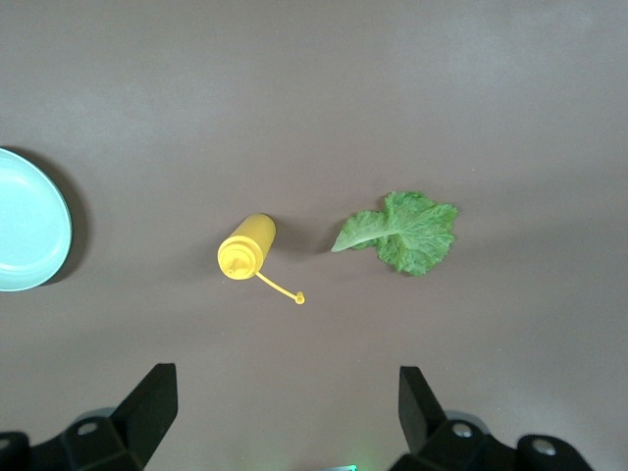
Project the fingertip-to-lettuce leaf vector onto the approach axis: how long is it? approx. 13.7 inches
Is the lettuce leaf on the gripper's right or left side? right
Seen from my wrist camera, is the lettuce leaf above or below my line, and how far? up: 1.1 inches
